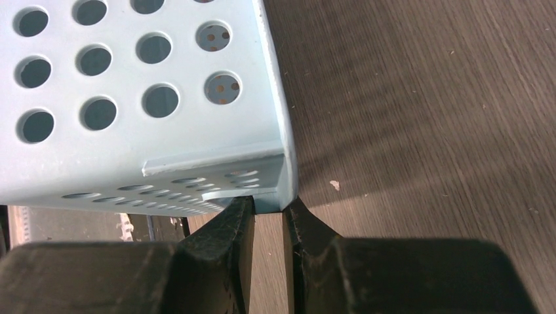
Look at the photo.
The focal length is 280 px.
Is the spot at <141, 134> nearer to the point the photo was taken from than the spot at <327, 123>?

Yes

Camera-to-spot at <387, 182> range?

Approximately 0.222 m

At what distance from the camera does the spot at <242, 65> appear?

Approximately 0.073 m

How far off is the spot at <27, 151> from whoever took this picture?

Approximately 0.074 m

If you stretched a string from the spot at <141, 134> straight to the spot at <521, 219>, how long would it be?

Approximately 0.223 m

Pick the nearer of the spot at <521, 219> and the spot at <146, 120>.

The spot at <146, 120>

